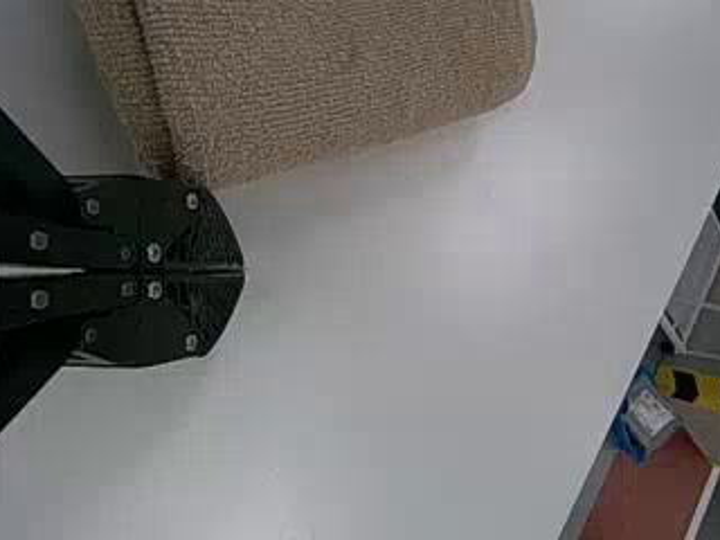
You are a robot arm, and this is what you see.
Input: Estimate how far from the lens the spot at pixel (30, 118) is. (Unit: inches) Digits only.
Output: 6.7
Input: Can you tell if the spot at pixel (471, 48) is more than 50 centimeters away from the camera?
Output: no
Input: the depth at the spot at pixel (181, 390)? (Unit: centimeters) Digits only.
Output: 20.4
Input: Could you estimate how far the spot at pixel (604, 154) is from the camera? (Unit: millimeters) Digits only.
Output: 331
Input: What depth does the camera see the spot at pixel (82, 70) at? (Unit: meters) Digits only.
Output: 0.177
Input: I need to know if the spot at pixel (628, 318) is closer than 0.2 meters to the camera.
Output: no
